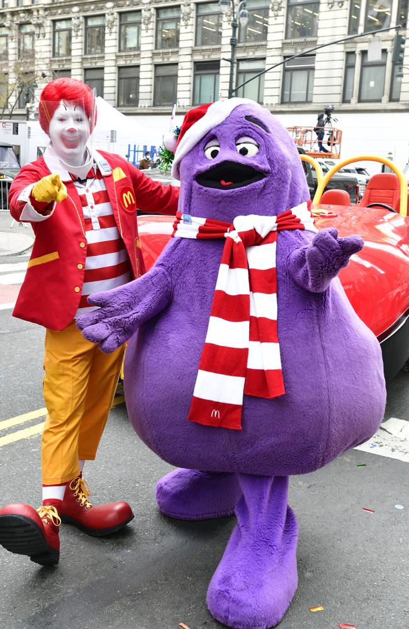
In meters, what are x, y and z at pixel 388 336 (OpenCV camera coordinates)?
(1.13, 0.13, 4.00)

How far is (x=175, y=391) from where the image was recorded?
7.53 feet

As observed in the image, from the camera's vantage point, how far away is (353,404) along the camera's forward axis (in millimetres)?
2326

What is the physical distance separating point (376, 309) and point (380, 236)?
3.50 feet

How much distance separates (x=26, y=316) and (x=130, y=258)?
490 millimetres

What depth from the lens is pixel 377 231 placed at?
4.84 metres

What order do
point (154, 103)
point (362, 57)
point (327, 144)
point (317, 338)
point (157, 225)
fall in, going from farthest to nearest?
point (154, 103) → point (362, 57) → point (327, 144) → point (157, 225) → point (317, 338)

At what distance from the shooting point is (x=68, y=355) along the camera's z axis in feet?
8.68

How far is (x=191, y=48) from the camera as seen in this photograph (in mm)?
39344

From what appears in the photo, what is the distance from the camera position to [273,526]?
2467mm

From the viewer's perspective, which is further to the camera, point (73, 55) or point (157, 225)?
point (73, 55)

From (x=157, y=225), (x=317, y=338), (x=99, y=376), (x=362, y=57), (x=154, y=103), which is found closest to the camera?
(x=317, y=338)

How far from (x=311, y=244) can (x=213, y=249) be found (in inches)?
16.1

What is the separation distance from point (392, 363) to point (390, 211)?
2.04 m

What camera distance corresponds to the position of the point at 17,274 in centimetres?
970

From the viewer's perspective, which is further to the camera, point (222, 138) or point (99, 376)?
point (99, 376)

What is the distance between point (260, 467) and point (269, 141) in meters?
1.16

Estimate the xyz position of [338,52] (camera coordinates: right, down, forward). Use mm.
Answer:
(7164, -13976, 34625)

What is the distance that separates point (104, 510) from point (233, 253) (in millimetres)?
1363

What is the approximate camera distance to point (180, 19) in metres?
39.8

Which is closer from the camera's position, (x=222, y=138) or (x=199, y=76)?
(x=222, y=138)

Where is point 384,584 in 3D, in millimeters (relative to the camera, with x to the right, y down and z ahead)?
(727, 1093, 2627)

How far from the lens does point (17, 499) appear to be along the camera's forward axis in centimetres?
321
